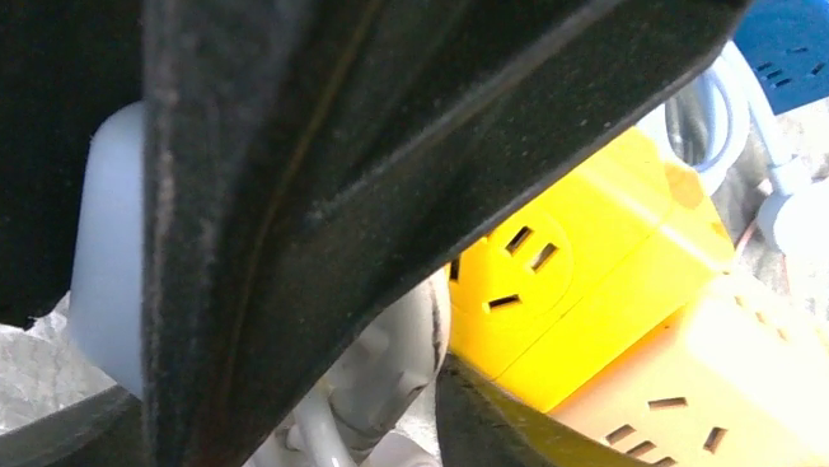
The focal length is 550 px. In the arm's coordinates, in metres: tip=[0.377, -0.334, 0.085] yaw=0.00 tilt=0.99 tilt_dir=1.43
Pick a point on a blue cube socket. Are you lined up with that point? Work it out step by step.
Blue cube socket: pixel (805, 34)
Spot straight below the gripper: (315, 363)
Offset right in the picture ≈ 0.214 m
Offset up in the picture ≈ 0.140 m
Picture right, in the arm's axes = (cos(yaw), sin(yaw)) = (cos(0.00), sin(0.00)) = (1.000, 0.000)
Picture up, in the arm's axes = (-sin(yaw), cos(yaw)) = (0.000, 1.000)
Move = offset right × picture right + offset up × picture up = 0.214 × (1.000, 0.000) + 0.140 × (0.000, 1.000) = (0.214, 0.140) m
Goal = tip + move = (0.377, -0.334) + (0.214, 0.140) = (0.591, -0.194) m
Distance to move = √(0.214² + 0.140²) = 0.256 m
Lined up (within 0.02 m)? 0.256 ≥ 0.02, so no
